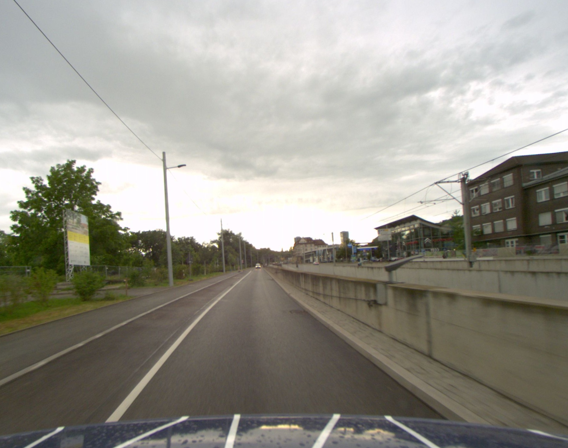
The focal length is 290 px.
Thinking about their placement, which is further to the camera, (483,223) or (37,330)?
(483,223)

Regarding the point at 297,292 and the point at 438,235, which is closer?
the point at 297,292

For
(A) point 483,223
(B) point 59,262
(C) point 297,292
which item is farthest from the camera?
(A) point 483,223

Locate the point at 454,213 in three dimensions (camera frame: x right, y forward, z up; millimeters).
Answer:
(41244, 82611, 1559)

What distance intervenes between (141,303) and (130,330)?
5840 mm

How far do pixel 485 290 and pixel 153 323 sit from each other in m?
16.3

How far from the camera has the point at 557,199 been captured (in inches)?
2075

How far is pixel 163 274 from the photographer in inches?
1117

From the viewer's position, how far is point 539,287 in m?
13.7

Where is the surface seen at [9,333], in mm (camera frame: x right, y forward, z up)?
(-7227, 6367, -2823)

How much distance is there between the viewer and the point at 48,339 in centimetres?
578

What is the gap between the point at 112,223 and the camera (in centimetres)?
3363

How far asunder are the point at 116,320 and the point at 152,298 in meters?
6.05

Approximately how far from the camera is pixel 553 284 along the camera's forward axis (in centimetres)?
1318

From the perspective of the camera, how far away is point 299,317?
346 inches

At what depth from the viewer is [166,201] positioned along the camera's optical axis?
75.7 ft

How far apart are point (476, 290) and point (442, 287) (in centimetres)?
294

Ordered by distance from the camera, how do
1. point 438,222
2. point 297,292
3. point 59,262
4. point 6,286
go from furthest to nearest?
point 438,222, point 59,262, point 297,292, point 6,286

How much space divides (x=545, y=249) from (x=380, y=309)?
56220 millimetres

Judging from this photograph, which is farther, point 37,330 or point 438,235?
point 438,235

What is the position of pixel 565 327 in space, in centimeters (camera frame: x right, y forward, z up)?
(1049, 1260, -407)

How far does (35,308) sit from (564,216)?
65600 mm

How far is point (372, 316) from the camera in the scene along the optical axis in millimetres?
6109
